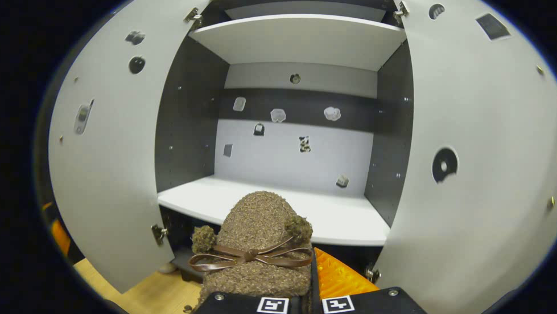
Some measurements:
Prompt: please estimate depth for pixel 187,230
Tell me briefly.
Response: The depth is 43.2cm.

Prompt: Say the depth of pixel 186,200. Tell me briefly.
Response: The depth is 34.5cm.

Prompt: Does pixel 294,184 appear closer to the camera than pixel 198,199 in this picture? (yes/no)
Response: no

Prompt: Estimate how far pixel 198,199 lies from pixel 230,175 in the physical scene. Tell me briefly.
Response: About 23.8cm.

